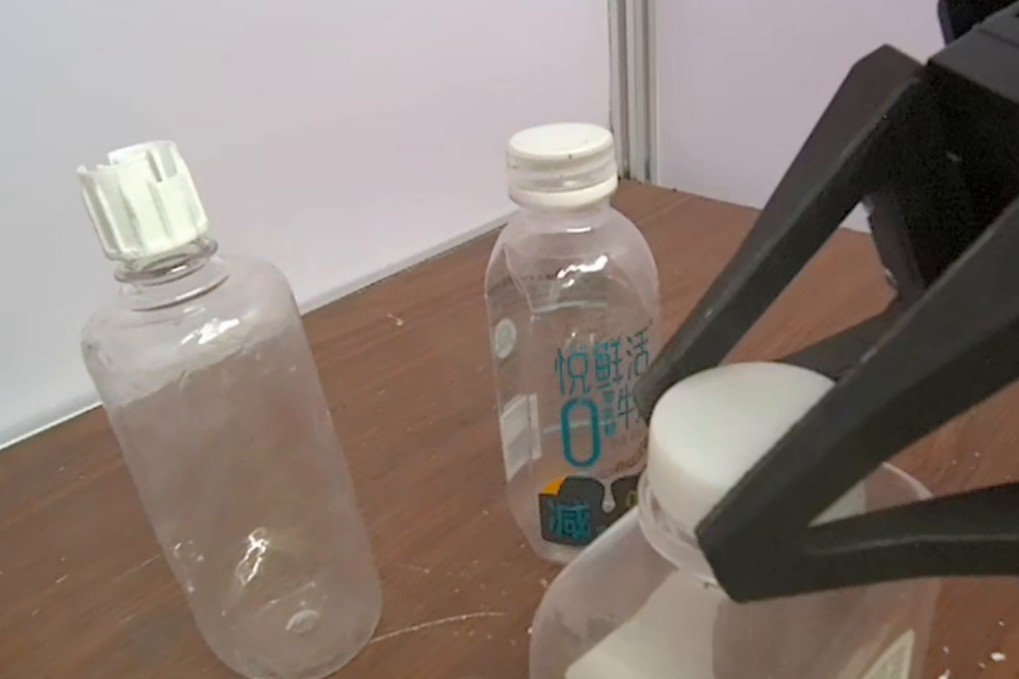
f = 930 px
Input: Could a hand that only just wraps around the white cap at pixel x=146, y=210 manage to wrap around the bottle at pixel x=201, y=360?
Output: No
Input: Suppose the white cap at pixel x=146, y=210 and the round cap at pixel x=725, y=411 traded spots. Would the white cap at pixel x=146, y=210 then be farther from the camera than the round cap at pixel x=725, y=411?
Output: No
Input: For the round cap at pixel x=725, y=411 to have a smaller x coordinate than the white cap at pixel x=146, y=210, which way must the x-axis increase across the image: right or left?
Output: Left
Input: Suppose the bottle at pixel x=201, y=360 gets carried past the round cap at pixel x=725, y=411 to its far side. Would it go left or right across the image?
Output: Right
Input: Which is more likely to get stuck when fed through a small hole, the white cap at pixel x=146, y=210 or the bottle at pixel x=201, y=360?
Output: The bottle
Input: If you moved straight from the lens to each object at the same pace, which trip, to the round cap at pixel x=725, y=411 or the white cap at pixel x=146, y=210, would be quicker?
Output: The round cap
